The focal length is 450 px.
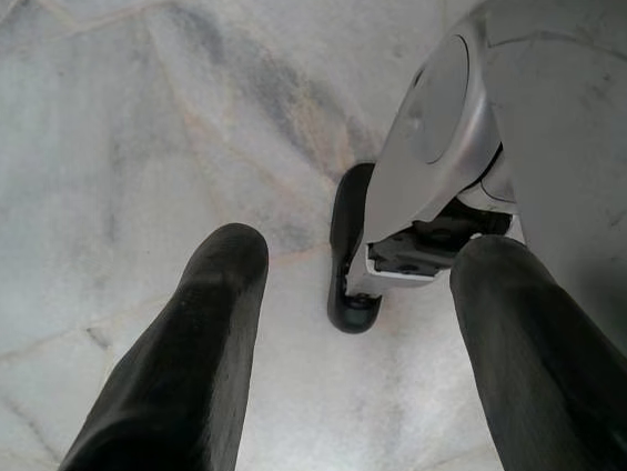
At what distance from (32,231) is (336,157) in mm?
376

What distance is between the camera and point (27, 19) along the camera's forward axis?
1.741 feet

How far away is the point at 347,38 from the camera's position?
53.8 centimetres

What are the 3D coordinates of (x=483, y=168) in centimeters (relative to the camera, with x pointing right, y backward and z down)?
(7.4, -19.5, -2.9)

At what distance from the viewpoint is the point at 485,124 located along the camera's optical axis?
180mm

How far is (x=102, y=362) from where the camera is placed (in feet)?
1.83

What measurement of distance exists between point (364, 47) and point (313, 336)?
1.168ft

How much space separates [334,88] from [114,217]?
0.31 metres

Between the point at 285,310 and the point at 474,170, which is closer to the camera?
the point at 474,170

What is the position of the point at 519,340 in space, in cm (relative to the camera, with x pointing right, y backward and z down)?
(3.2, -6.9, 1.6)

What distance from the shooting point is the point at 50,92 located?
537mm

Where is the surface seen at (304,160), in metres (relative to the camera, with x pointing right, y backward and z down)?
(-0.011, -0.549, -0.091)

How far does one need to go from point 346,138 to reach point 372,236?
249mm

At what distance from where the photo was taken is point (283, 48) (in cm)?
54.0

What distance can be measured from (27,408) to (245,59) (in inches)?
19.59

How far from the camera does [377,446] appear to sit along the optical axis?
22.41 inches

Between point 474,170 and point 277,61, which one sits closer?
point 474,170

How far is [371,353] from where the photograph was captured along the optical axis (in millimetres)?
564

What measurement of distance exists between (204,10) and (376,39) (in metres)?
0.21

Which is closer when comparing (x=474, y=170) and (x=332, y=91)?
(x=474, y=170)

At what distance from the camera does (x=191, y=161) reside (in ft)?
1.79
